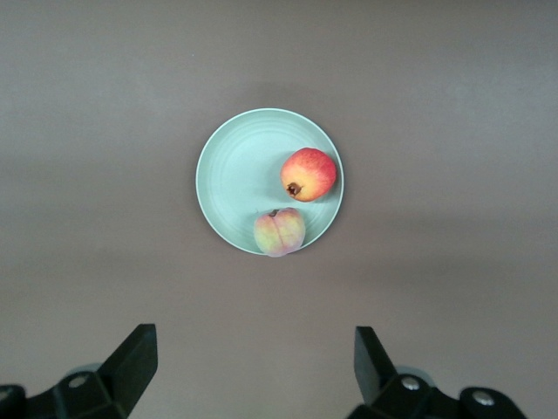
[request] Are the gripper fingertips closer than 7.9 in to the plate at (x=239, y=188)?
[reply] No
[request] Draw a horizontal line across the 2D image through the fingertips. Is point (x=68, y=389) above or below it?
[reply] Below
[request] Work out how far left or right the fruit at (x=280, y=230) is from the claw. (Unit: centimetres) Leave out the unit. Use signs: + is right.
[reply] 1.2
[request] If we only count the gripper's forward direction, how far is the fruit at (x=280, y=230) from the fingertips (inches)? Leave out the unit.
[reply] 12.5
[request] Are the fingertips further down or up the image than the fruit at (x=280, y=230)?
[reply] Down
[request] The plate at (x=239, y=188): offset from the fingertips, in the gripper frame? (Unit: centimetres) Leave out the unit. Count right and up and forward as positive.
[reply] -5.3, 5.2, 38.6
